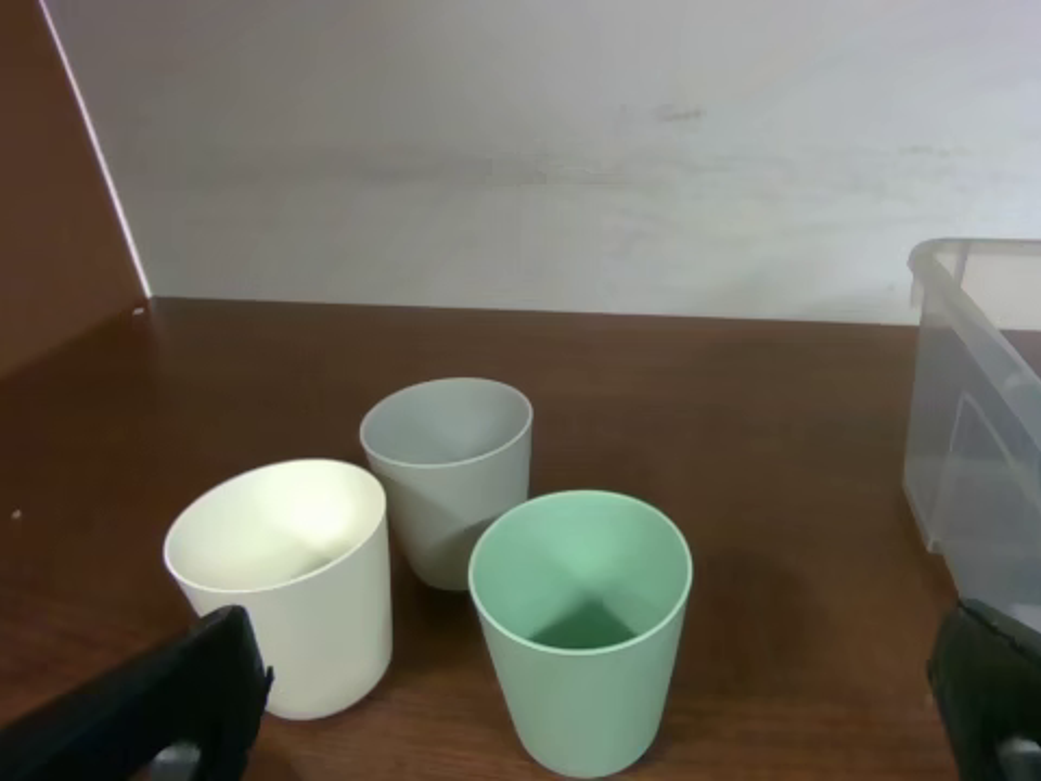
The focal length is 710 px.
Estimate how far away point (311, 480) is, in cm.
29.3
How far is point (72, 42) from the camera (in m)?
0.600
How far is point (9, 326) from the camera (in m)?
0.564
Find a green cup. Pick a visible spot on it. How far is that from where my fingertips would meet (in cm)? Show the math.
Where the fingertips would meet: pixel (597, 642), depth: about 9.5 cm
Green cup: pixel (582, 571), depth: about 28.8 cm
Ahead = object depth - fingertip depth = 28.8 - 9.5 = 19.3 cm
Right of the fingertips: about -0.8 cm
Down from the fingertips: about 3.9 cm
Total distance = sqrt(ahead^2 + right^2 + down^2) = sqrt(19.3^2 + (-0.8)^2 + 3.9^2) = 19.7 cm
